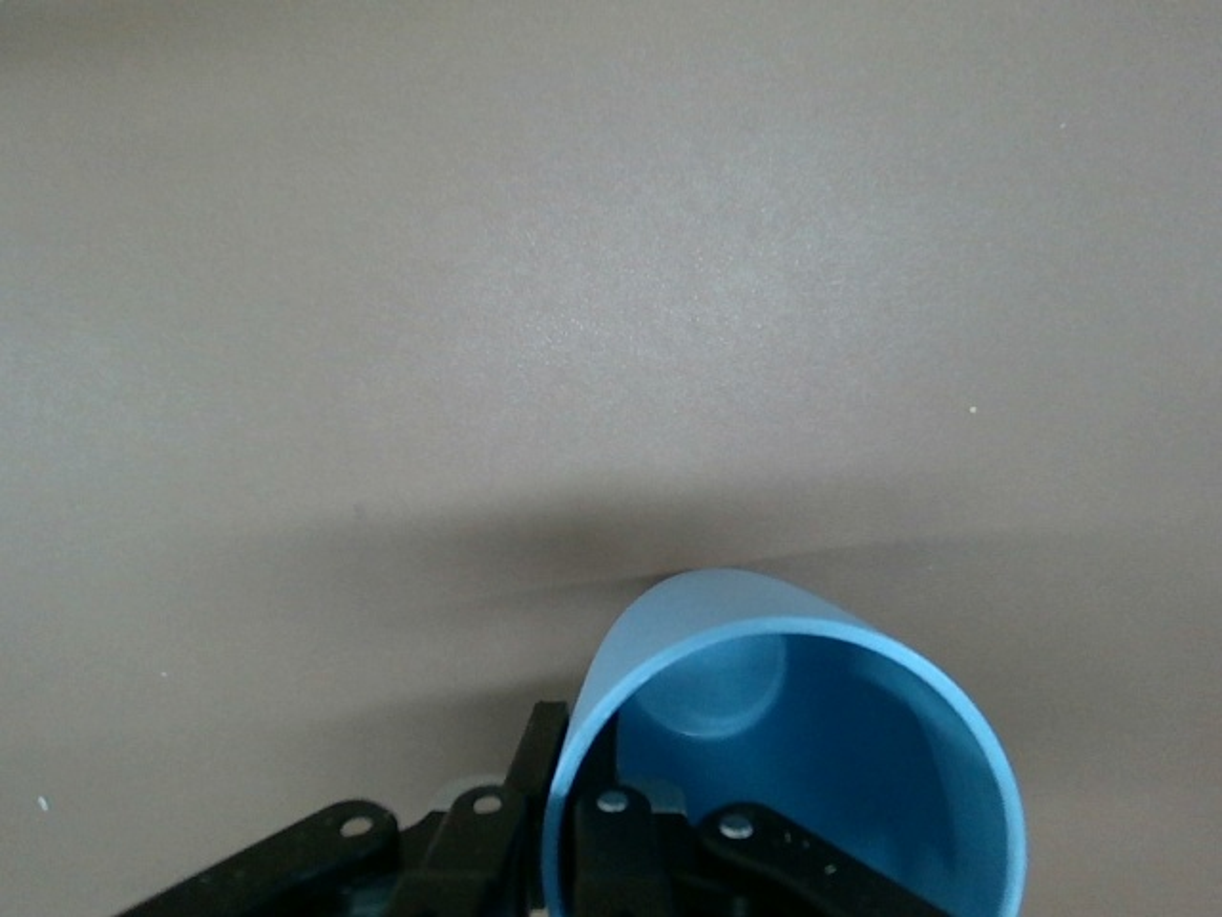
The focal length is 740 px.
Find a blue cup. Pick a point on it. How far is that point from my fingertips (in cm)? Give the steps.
Where the fingertips would meet: pixel (570, 746), depth ≈ 16.4 cm
Blue cup: pixel (829, 734), depth ≈ 18.5 cm
Ahead = object depth − fingertip depth = 18.5 − 16.4 = 2.1 cm
Right of the fingertips ≈ 6.4 cm
Down from the fingertips ≈ 0.5 cm
Straight-line distance = √(ahead² + right² + down²) = √(2.1² + 6.4² + 0.5²) = 6.8 cm
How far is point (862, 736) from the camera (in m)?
0.174
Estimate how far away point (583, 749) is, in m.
0.121
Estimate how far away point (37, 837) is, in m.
0.215
